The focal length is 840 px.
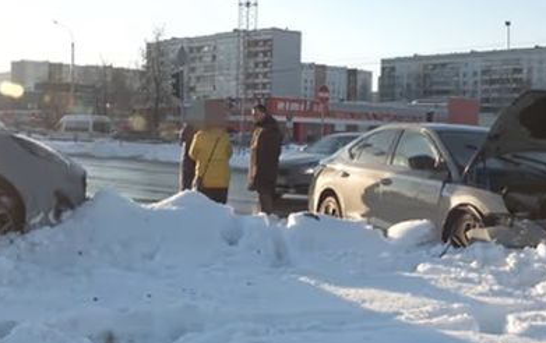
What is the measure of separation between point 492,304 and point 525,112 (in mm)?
2276

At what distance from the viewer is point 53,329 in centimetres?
415

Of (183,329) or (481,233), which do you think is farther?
(481,233)

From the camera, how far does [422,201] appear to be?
817cm

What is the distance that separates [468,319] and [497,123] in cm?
260

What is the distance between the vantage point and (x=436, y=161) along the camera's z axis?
27.2 ft

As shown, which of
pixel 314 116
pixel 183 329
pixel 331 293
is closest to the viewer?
pixel 183 329

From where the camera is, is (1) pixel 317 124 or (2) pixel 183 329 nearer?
(2) pixel 183 329

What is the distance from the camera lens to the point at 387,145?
936 cm

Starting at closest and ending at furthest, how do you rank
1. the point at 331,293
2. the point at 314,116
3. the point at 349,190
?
1. the point at 331,293
2. the point at 349,190
3. the point at 314,116

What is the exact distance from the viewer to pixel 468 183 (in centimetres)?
762

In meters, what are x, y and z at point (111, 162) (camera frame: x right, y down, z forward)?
(-6.38, -0.35, 32.60)

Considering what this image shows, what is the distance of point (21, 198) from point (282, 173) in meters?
9.71

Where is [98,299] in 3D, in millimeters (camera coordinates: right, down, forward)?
(-1041, 763, 4956)

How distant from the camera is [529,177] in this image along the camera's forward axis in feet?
25.4

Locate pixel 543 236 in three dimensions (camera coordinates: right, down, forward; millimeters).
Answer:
(2061, 492, 6604)

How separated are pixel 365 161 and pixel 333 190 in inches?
23.6

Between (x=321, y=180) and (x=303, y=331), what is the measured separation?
581cm

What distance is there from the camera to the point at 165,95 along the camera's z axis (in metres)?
75.4

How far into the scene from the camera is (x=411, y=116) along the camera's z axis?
7302 centimetres

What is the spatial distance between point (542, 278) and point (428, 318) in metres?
1.51

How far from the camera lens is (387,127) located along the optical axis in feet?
31.7

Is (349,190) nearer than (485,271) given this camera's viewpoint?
No
